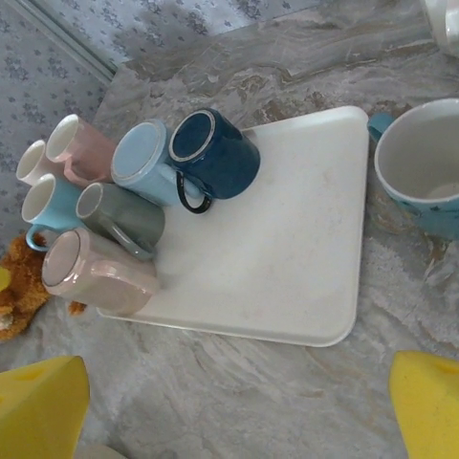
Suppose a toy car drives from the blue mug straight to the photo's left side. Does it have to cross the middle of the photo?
yes
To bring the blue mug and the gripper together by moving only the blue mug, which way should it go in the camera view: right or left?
left
